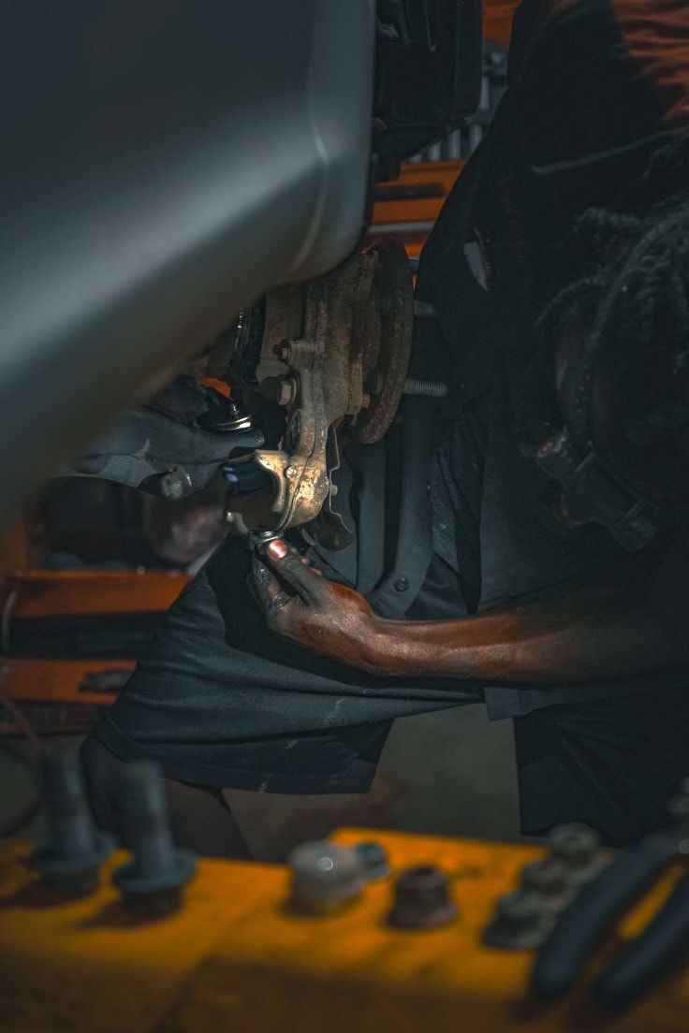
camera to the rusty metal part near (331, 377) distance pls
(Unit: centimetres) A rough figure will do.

Depth: 138 cm.

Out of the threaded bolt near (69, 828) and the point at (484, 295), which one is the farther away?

It's the point at (484, 295).

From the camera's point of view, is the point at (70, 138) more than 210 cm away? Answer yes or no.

no

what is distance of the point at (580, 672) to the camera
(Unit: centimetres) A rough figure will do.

It's roughly 142 cm from the lens.

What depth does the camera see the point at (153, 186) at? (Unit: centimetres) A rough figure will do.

I'd estimate 97 cm.

